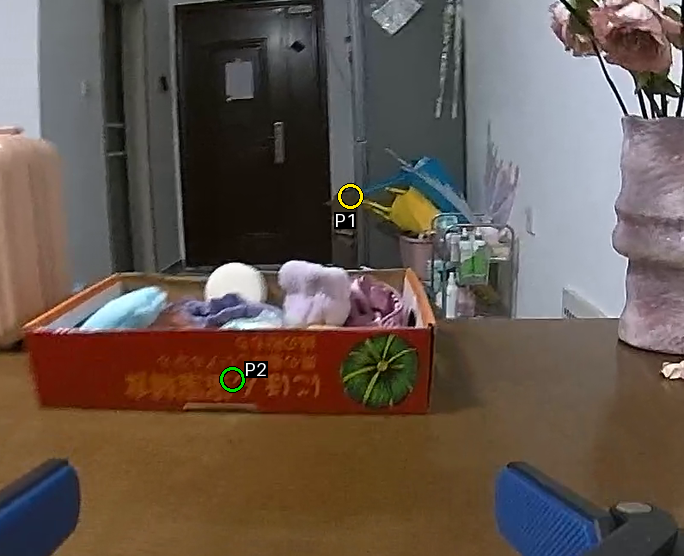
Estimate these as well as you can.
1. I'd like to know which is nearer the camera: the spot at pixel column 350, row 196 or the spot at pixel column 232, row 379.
the spot at pixel column 232, row 379
